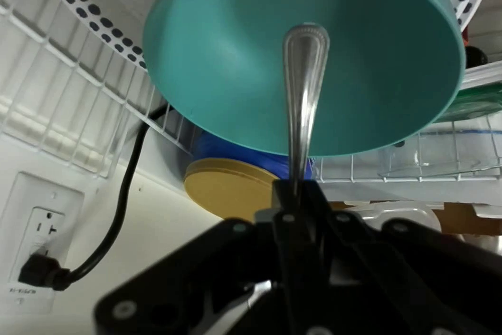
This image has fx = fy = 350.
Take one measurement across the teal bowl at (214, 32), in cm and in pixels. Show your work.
True size ≈ 16.3 cm
Opposite edges: (149, 74), (462, 74)
Size in pixels = 462 − 149 = 313 px
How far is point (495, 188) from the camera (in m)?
0.463
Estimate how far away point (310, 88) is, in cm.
15.4
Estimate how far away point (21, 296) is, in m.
0.315
